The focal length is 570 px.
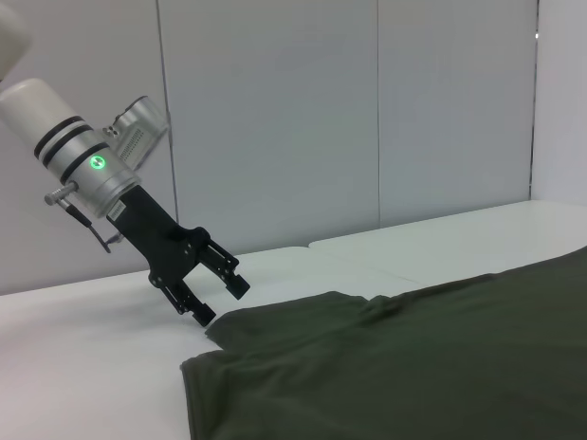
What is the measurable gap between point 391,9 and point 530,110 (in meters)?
0.42

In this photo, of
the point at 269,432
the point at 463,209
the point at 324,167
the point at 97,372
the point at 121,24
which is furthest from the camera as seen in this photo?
the point at 463,209

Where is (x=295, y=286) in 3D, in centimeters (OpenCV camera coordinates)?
(0.2, 8.7, 74.0)

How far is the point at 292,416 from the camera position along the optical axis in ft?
1.32

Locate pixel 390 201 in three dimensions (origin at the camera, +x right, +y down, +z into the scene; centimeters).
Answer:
(18.4, -3.5, 109.3)

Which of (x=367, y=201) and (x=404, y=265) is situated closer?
(x=404, y=265)

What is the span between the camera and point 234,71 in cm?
88.5

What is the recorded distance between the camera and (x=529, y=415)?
0.40m

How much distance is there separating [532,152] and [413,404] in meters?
0.99

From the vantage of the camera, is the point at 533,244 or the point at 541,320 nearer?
the point at 541,320

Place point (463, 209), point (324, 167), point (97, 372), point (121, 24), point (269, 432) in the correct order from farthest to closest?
1. point (463, 209)
2. point (324, 167)
3. point (121, 24)
4. point (97, 372)
5. point (269, 432)

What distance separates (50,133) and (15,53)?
81 millimetres

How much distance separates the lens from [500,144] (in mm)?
1210

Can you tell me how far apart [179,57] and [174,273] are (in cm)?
38.0

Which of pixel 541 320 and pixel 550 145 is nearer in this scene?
pixel 541 320

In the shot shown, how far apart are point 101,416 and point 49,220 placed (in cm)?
42.0

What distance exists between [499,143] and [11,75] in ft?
3.01

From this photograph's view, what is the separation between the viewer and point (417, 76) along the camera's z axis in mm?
1070

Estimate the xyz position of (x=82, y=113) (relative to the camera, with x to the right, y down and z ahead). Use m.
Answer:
(-0.286, -0.144, 0.786)

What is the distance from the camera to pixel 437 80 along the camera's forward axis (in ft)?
3.59

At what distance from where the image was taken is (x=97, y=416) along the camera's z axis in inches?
17.35

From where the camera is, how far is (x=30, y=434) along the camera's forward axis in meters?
0.42

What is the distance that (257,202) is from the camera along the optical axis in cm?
94.5
